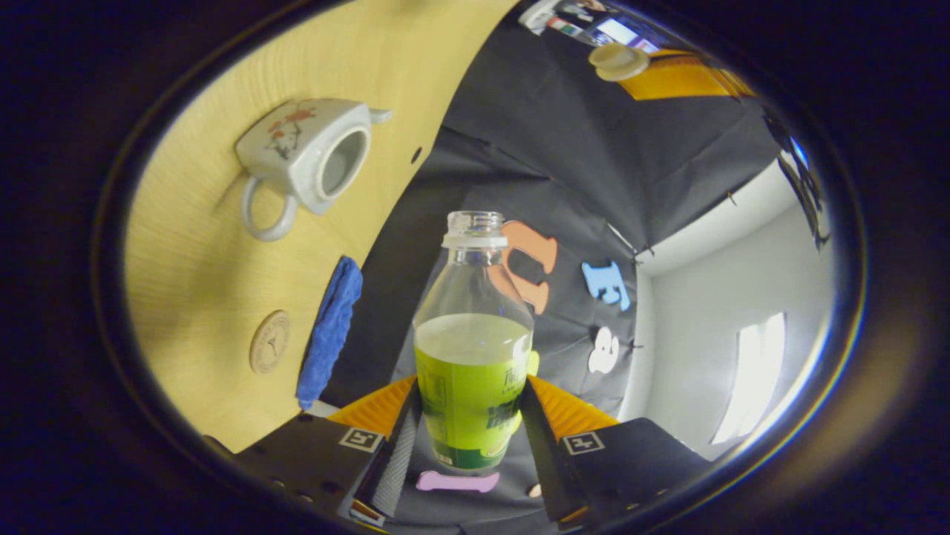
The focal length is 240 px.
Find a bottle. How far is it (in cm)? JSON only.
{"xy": [473, 324], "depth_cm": 10.0}
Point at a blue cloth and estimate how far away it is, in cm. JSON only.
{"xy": [331, 328], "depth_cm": 40.2}
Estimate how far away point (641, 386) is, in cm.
174.1
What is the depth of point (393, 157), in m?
0.451
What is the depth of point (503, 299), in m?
0.108
